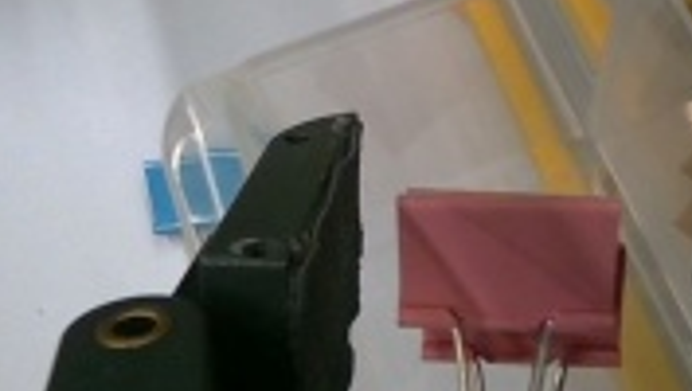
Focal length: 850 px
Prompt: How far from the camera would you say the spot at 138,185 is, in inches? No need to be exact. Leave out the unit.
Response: 13

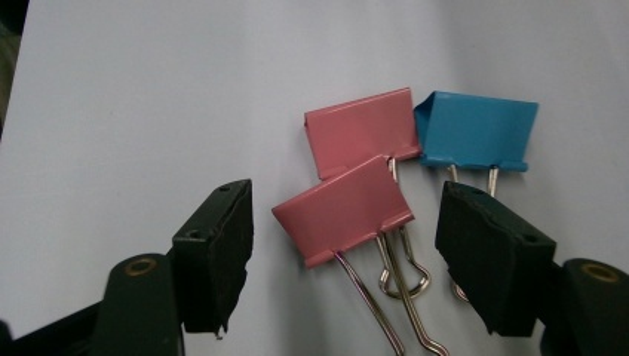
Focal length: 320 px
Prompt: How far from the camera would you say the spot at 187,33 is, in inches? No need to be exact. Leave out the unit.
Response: 6

